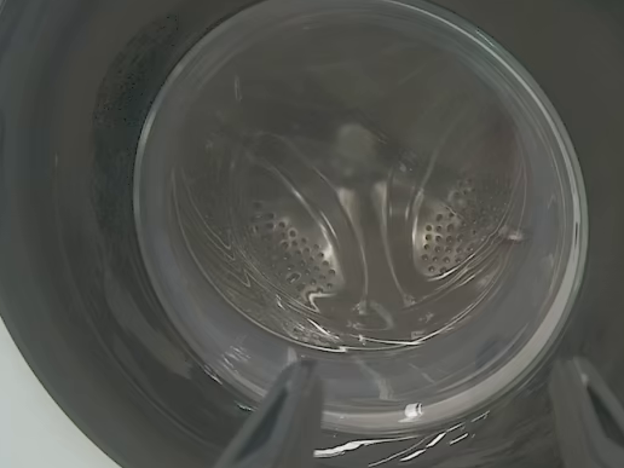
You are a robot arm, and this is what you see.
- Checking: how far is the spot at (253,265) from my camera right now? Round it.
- The depth is 48 centimeters.
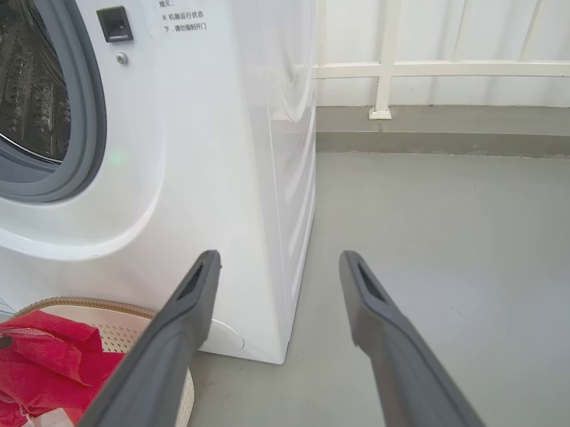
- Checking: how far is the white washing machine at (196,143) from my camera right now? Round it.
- The depth is 24 centimeters.
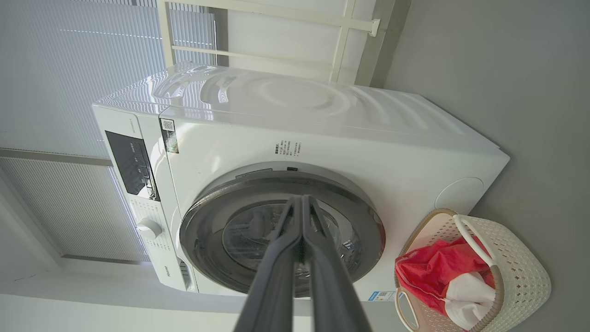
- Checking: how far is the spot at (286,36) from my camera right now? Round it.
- The depth is 112 centimeters.
